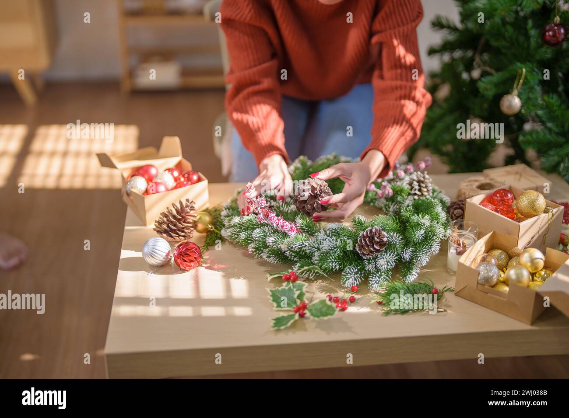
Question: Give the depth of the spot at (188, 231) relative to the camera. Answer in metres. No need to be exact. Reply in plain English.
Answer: 1.4 metres.

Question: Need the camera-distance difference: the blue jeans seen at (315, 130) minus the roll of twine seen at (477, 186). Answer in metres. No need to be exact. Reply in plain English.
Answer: By about 0.3 metres.

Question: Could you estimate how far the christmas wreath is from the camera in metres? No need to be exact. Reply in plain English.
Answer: I'd estimate 1.4 metres.

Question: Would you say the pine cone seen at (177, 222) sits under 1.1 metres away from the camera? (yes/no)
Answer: No.

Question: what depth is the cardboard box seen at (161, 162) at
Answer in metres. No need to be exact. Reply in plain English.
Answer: I'd estimate 1.6 metres.

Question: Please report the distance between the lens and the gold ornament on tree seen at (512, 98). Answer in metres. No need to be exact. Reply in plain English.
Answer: 1.7 metres, roughly.

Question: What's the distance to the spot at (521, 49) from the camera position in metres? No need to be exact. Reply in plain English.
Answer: Roughly 1.7 metres from the viewpoint.

